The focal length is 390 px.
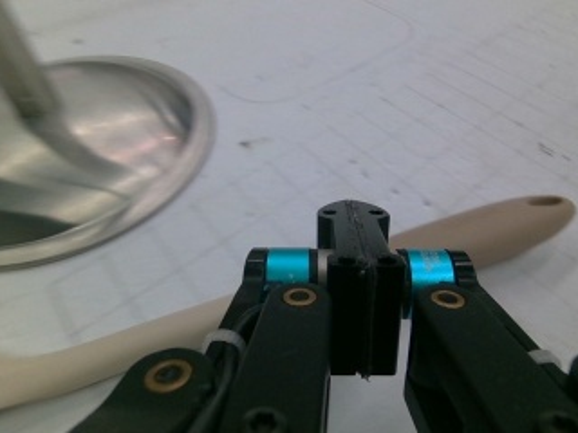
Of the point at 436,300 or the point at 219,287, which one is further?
the point at 219,287

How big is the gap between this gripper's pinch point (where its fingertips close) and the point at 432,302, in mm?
47

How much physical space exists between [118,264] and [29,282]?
0.031 m

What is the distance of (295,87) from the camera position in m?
0.221

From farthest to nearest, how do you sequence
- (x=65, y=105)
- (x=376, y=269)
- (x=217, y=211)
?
(x=65, y=105) → (x=217, y=211) → (x=376, y=269)

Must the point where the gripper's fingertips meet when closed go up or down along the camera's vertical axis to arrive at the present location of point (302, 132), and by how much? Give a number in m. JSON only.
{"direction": "up", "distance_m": 0.049}

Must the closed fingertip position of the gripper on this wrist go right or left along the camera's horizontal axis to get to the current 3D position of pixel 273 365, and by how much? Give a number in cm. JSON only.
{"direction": "left", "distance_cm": 1.8}

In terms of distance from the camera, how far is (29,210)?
0.528 feet

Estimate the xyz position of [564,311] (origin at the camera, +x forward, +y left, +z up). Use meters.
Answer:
(0.131, -0.097, -0.033)

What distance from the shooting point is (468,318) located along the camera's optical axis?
0.062 metres

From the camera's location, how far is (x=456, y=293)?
6.9cm

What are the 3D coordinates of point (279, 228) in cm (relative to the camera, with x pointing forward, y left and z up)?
(15.8, 0.4, -0.5)

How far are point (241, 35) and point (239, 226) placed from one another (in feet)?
0.525

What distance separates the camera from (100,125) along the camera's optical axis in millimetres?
189

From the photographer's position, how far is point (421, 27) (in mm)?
264

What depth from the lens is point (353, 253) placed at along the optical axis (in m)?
0.077

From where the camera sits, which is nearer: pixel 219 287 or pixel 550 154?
pixel 219 287

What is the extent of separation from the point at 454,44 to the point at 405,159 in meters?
0.122

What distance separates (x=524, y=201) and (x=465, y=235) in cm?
3.4

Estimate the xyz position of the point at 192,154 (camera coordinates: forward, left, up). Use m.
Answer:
(0.184, 0.044, 0.029)

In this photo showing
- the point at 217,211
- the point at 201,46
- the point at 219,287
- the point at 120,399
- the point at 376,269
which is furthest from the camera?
the point at 201,46

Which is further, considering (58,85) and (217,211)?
(58,85)

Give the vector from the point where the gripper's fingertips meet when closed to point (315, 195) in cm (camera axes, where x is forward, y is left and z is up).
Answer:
(5.6, 0.5, 1.6)

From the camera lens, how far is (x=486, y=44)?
0.816 feet

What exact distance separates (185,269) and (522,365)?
0.119m

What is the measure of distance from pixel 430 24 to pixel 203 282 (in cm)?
23.8

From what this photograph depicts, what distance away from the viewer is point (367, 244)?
0.262 ft
